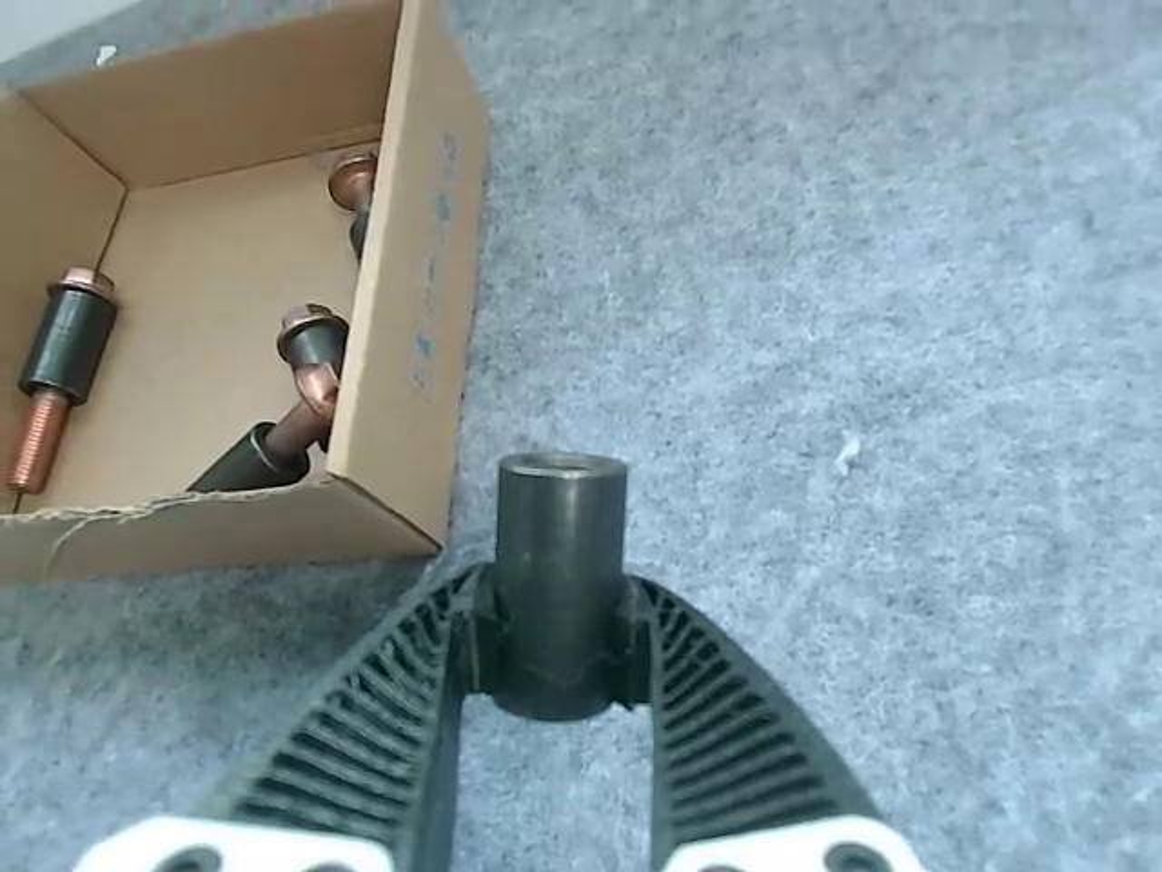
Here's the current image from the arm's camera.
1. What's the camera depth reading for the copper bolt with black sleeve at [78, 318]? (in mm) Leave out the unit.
262
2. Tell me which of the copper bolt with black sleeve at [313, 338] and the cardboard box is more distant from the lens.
cardboard box
